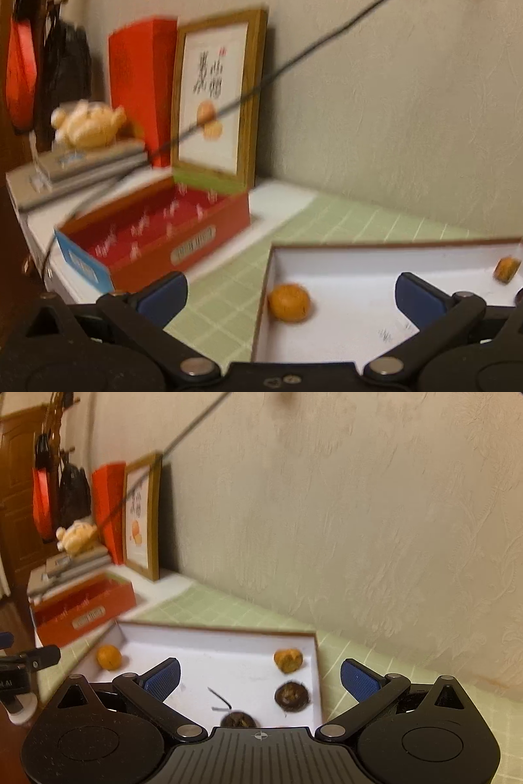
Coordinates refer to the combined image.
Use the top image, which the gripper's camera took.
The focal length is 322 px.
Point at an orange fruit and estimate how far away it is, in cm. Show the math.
Position in the image: (289, 302)
Edges: (288, 283), (291, 324)
Apparent span = sqrt((291 - 288)^2 + (324 - 283)^2) = 41 px
True span: about 4.0 cm
Distance from the camera = focal length * true span / apparent span = 322 * 4.0 / 41 = 31.4 cm
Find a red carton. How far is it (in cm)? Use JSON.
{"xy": [139, 88], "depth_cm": 67.1}
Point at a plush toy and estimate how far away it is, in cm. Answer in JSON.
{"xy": [86, 126], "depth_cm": 62.8}
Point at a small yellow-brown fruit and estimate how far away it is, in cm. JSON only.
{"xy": [505, 268], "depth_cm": 31.9}
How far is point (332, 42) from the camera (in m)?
0.50
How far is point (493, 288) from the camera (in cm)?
32.4
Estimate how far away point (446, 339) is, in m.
0.07
